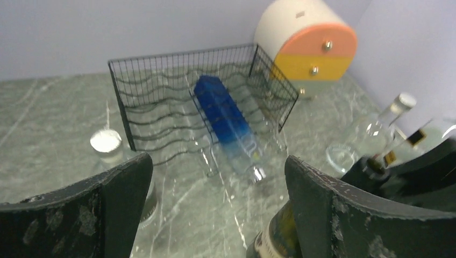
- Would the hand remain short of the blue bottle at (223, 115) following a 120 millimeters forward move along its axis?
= Yes.
